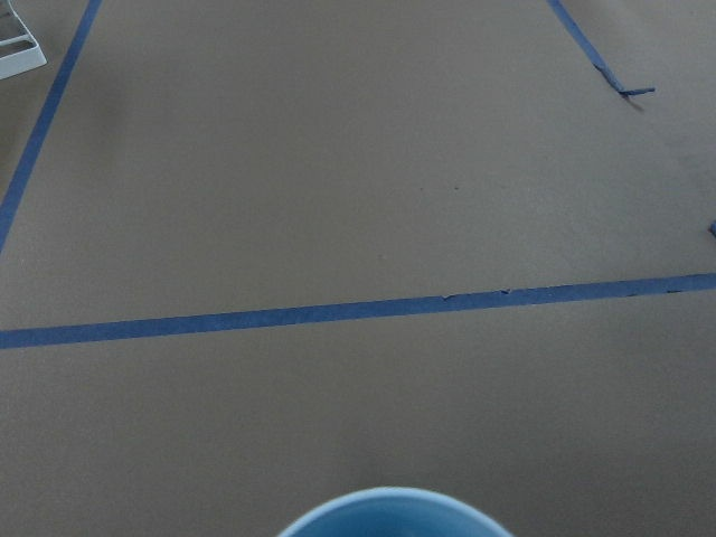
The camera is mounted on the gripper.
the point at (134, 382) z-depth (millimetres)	232
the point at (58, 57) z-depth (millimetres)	388
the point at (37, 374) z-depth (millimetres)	233
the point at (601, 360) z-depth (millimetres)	245
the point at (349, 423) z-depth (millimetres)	223
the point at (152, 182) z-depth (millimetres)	310
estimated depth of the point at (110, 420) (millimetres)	222
